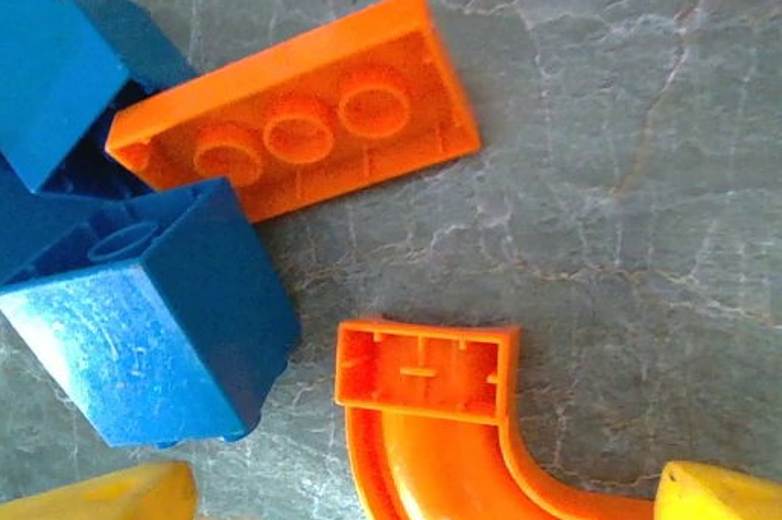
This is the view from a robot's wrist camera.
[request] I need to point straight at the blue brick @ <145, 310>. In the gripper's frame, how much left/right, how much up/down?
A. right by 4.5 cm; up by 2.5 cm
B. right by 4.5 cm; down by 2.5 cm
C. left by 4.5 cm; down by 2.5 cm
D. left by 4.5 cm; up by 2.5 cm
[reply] D
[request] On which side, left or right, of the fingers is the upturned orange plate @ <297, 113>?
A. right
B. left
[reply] B
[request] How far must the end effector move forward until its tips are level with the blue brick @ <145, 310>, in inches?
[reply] 0.5 in
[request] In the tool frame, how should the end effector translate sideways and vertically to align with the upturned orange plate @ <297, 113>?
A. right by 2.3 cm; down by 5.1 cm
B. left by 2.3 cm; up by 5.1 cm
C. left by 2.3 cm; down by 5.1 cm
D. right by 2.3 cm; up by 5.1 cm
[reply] B
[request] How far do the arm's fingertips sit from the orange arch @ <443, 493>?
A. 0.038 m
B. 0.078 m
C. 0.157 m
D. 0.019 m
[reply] D
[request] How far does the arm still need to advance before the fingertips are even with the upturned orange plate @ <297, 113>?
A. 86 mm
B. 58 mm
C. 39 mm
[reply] C
